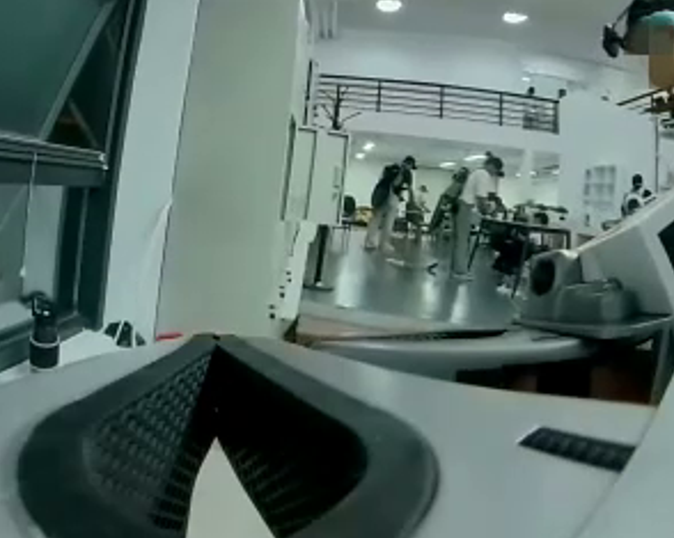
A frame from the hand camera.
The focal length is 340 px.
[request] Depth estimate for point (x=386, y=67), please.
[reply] Depth: 624.1 centimeters.
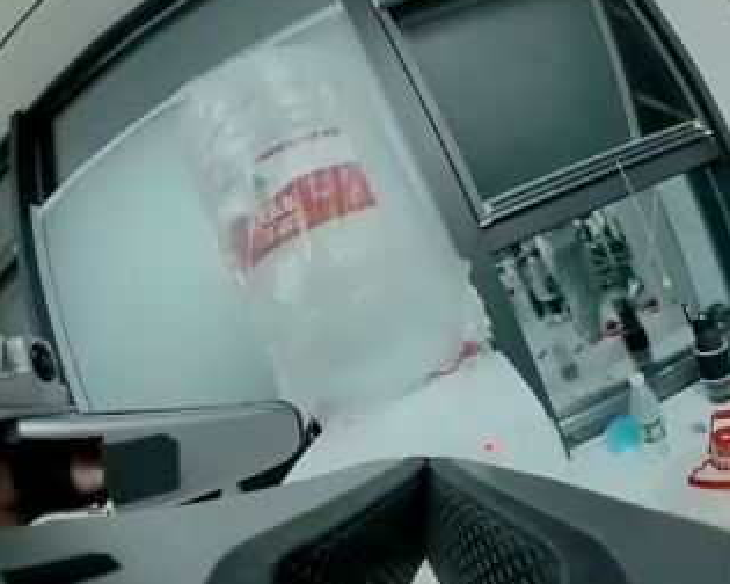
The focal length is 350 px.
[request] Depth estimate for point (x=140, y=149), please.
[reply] Depth: 123.9 centimeters.
